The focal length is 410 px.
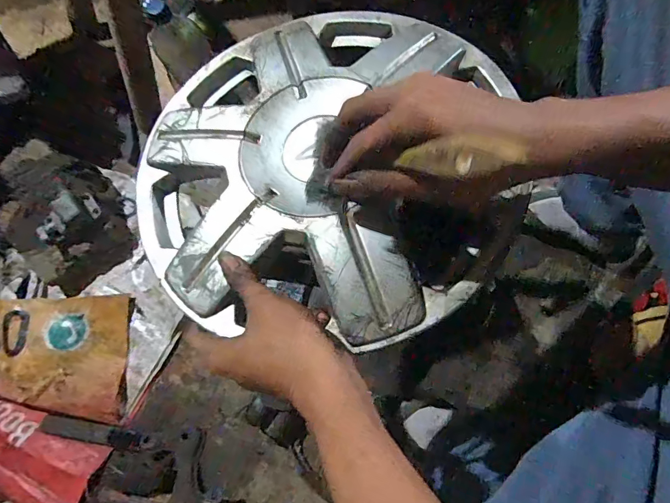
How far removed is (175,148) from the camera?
0.40 meters

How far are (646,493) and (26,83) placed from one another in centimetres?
106.9

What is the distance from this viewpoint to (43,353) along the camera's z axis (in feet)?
2.54

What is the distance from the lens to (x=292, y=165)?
14.57 inches

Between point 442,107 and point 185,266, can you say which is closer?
point 442,107

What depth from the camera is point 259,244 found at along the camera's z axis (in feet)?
1.11

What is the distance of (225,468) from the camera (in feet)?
2.32

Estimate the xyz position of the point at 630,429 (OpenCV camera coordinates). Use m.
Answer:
(0.271, 0.162, 0.360)

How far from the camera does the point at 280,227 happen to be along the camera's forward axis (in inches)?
13.36

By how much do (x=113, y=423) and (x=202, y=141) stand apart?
59.1cm

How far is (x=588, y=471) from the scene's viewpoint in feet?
1.17

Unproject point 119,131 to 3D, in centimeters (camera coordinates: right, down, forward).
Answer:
(-44.8, -25.1, 89.0)

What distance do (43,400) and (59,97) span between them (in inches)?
22.16

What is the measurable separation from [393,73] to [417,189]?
169 mm

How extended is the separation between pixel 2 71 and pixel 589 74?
0.94 m

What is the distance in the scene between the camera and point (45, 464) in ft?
2.40

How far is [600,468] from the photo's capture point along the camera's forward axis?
35.4cm

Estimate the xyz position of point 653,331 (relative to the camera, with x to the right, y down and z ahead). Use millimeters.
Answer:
(384, 96, 473)

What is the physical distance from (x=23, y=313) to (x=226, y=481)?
0.50 metres

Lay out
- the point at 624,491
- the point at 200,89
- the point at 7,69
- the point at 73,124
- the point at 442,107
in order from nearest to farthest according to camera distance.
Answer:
the point at 442,107 < the point at 624,491 < the point at 200,89 < the point at 7,69 < the point at 73,124

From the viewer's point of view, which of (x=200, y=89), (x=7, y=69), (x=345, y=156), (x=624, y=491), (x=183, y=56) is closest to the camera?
(x=345, y=156)

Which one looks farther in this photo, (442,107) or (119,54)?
(119,54)
